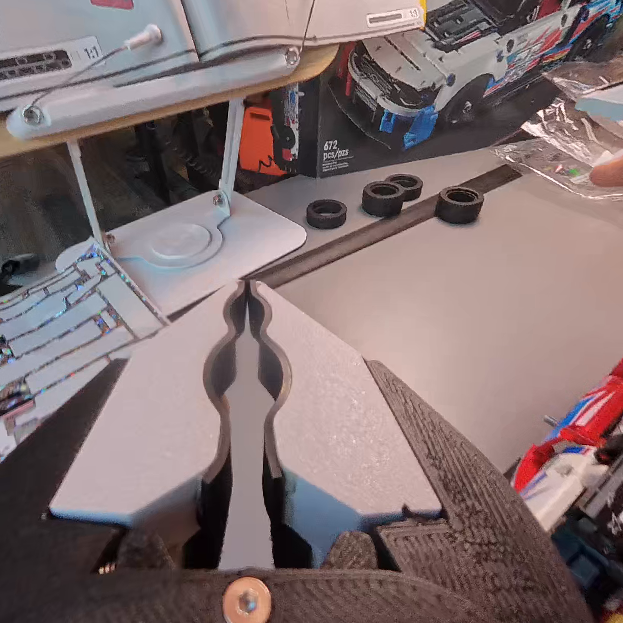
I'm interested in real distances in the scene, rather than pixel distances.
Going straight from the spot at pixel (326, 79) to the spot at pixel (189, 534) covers four hundred eighty-six millimetres.
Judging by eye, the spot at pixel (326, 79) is four hundred fifty-nine millimetres from the camera.
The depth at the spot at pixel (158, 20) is two hundred fifty-three millimetres.
